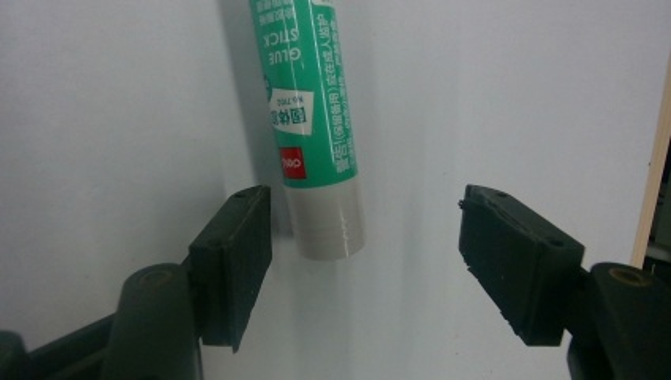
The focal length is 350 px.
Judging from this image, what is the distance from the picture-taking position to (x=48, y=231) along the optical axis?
3.76 inches

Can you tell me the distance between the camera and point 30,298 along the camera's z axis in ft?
0.317

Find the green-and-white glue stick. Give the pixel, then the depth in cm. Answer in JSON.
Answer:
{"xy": [317, 119], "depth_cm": 9.8}

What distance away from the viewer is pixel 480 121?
16.1 centimetres

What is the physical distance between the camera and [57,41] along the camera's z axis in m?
0.089

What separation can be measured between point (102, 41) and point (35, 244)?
5.9 cm

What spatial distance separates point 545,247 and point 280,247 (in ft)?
0.285

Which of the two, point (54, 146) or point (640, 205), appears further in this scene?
point (640, 205)

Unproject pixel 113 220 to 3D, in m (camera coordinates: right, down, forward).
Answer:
(-0.066, 0.009, 0.102)

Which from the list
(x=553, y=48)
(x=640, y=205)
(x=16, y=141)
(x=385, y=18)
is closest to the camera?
(x=16, y=141)

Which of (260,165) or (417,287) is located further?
(417,287)

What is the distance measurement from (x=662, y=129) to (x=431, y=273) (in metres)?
0.211

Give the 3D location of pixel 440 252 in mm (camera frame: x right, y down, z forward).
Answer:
(51, 30, 165)

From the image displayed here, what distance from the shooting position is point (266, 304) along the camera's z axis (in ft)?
0.425

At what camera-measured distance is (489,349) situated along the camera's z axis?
7.71 inches

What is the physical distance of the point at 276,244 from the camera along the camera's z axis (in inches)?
4.99

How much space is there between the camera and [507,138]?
6.72 inches

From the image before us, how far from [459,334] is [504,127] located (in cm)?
11.0
